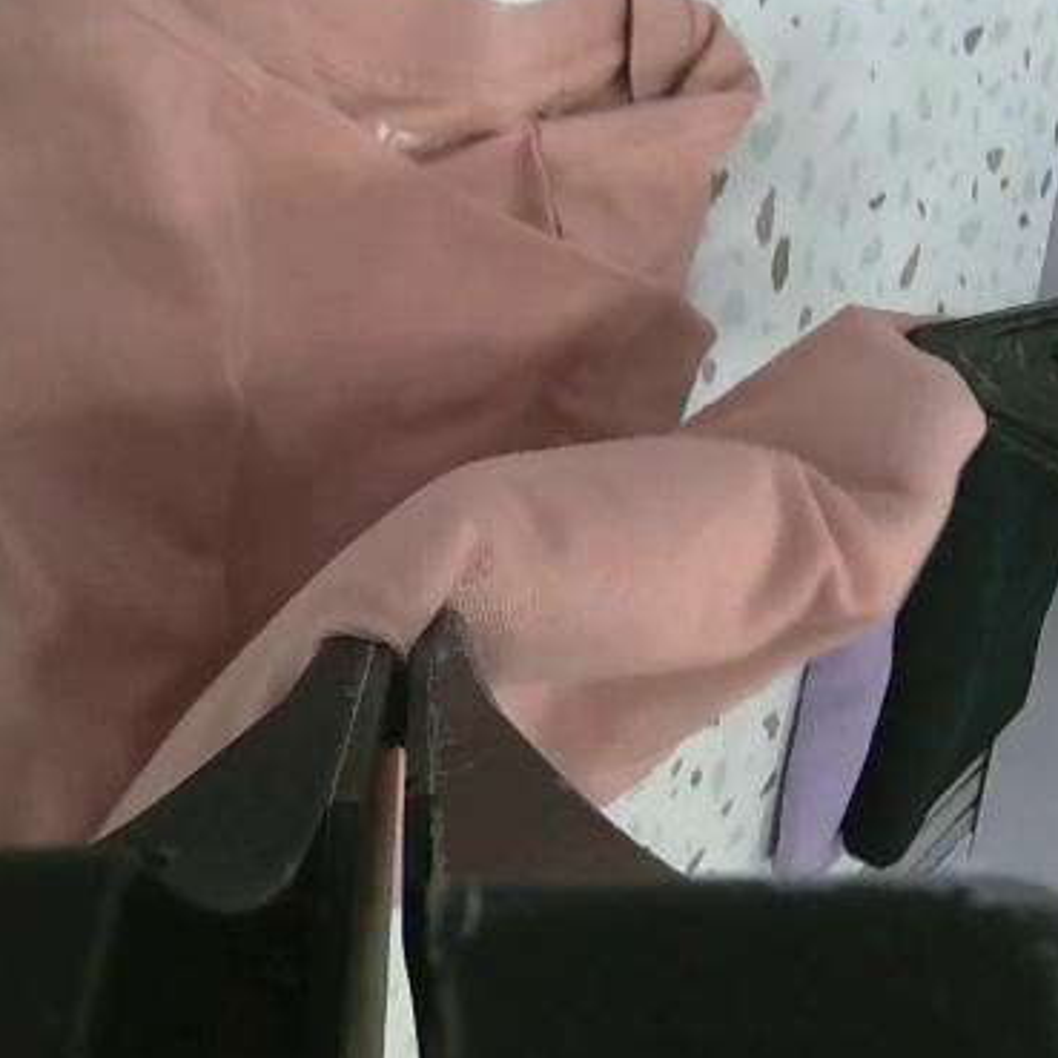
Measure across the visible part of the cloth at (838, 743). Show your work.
Actual size: about 3.5 cm
Edges: (791, 734), (867, 749)
Apparent size = sqrt((867 - 791)^2 + (749 - 734)^2) = 77 px
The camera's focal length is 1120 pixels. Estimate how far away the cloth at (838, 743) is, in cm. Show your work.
Depth = focal length * actual size / apparent size = 1120 * 3.5 / 77 = 50.9 cm
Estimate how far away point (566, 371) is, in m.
0.313
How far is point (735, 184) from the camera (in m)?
0.385
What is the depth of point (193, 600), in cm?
23.9
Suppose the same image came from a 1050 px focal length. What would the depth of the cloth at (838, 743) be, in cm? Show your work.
Depth = focal length * actual size / apparent size = 1050 * 3.5 / 77 = 47.7 cm
